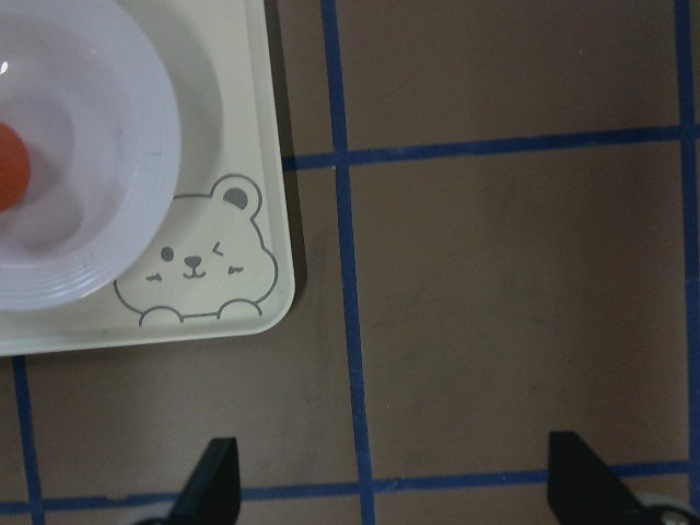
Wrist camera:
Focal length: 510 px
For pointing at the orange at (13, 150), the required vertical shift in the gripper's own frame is up.
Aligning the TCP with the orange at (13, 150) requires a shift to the left.
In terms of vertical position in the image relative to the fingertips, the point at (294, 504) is further down.
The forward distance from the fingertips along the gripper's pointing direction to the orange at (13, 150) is 0.187 m.
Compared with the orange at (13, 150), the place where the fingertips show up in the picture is lower.
